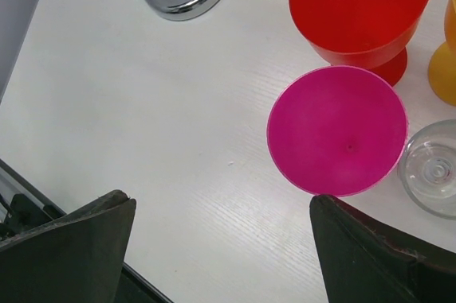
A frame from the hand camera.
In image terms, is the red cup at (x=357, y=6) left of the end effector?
nope

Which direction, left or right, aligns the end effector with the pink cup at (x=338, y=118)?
right

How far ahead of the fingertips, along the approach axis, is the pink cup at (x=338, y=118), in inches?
about 4.8 in

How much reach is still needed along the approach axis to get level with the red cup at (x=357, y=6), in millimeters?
about 181 mm

